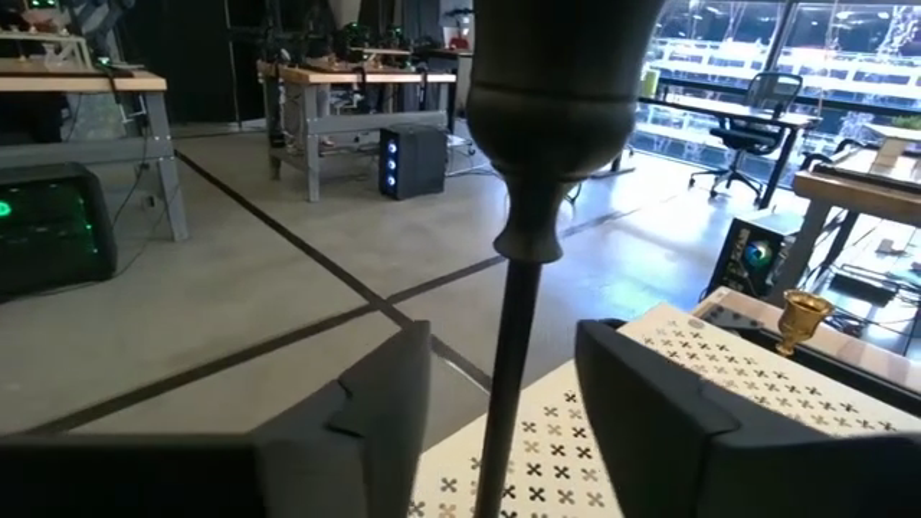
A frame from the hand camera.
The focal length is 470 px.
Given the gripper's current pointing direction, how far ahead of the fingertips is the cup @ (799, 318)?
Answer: About 21.8 cm.
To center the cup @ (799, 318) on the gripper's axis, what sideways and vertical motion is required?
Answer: Right 24.3 cm; down 10.3 cm.
